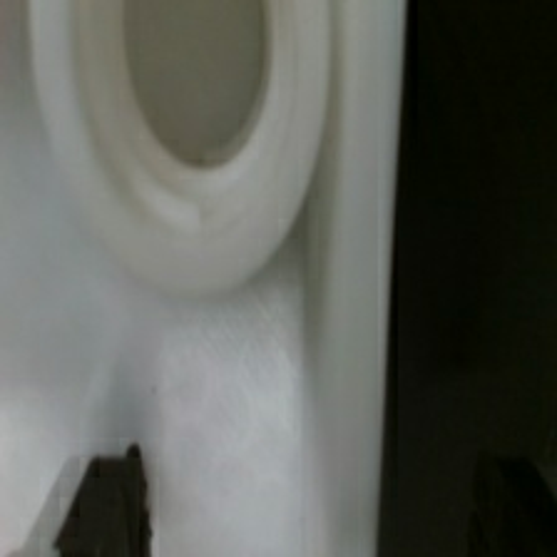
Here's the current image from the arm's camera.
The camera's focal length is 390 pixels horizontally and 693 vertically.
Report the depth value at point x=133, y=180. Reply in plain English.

Roughly 3.1 inches.

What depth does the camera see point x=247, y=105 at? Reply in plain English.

Maybe 3.2 inches.

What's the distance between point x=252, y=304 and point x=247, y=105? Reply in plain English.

Straight line: 1.0 inches.

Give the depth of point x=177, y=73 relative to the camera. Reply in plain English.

About 3.1 inches.

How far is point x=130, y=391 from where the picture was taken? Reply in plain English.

Its depth is about 3.6 inches.

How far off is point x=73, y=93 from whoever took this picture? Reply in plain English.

Approximately 2.8 inches.

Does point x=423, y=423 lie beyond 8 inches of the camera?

No.

